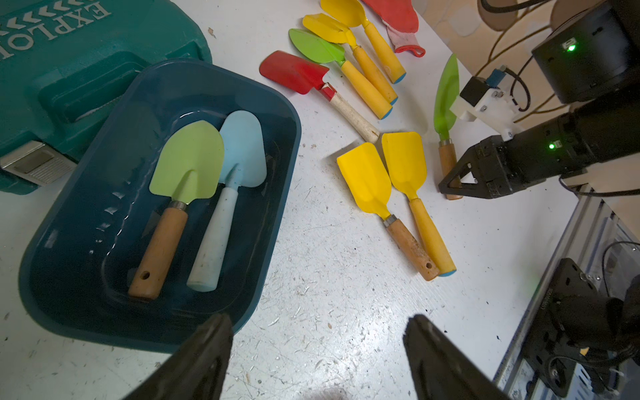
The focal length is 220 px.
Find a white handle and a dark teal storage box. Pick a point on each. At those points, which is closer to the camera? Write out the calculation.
White handle: at (217, 243), depth ≈ 22.1 cm
Dark teal storage box: at (277, 146), depth ≈ 29.0 cm
Compare the depths: 22.1 < 29.0
Closer: white handle
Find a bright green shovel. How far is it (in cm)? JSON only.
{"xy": [446, 93], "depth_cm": 32.8}
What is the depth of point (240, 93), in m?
0.262
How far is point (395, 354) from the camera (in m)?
0.266
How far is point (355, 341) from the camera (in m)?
0.258
